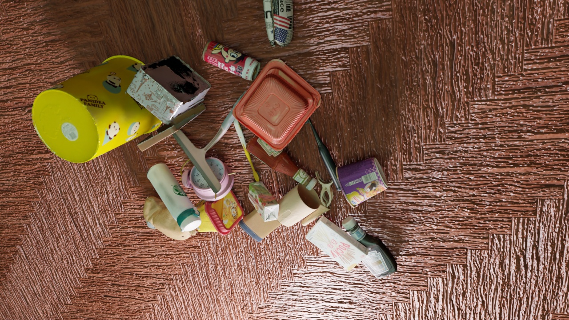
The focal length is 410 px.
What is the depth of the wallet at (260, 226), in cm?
119.9
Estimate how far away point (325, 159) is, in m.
1.02
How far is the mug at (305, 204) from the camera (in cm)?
111.5
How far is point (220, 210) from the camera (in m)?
1.13
